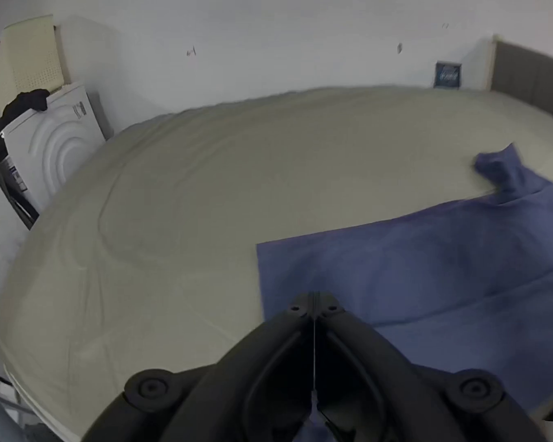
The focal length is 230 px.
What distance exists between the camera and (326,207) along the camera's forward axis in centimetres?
34.8

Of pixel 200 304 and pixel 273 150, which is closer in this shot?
pixel 200 304

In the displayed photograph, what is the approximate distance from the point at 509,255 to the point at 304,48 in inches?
40.58

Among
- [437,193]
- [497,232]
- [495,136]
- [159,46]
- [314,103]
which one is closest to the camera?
[497,232]

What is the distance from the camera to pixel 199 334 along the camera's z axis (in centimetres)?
24.4

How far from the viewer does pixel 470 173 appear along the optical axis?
1.097ft

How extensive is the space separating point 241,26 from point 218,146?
0.652 m

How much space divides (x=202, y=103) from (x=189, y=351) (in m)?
1.078

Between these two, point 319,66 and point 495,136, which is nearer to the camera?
point 495,136

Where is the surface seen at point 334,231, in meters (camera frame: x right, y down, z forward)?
(0.078, 0.015, 0.308)

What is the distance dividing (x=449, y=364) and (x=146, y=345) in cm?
33.6

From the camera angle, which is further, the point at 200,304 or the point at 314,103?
the point at 314,103

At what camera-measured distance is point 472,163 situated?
35.4cm

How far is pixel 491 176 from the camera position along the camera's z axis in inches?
12.12

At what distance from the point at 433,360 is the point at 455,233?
0.586 feet

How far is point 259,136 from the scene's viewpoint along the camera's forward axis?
1.871 feet

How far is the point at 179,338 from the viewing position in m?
0.243

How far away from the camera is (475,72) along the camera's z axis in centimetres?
74.8

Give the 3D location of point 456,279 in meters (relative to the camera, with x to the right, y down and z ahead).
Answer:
(0.204, 0.076, 0.209)

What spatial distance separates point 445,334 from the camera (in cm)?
17.6

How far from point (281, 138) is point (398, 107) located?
41.4 centimetres

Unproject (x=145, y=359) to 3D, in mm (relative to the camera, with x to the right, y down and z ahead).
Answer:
(-163, 169, 225)

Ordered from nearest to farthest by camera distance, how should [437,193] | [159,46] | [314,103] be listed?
1. [437,193]
2. [314,103]
3. [159,46]
